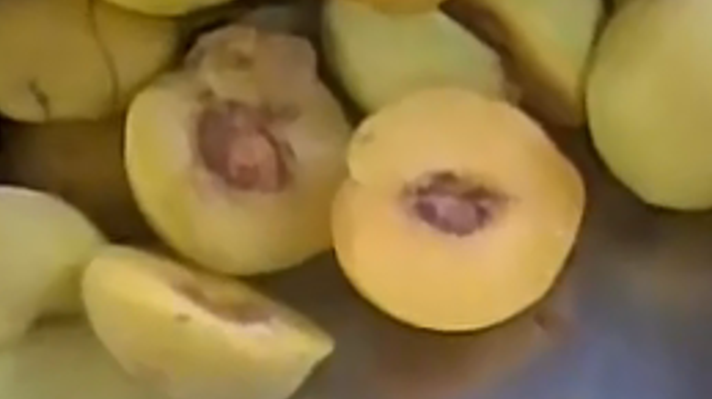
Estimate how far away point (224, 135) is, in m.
0.420
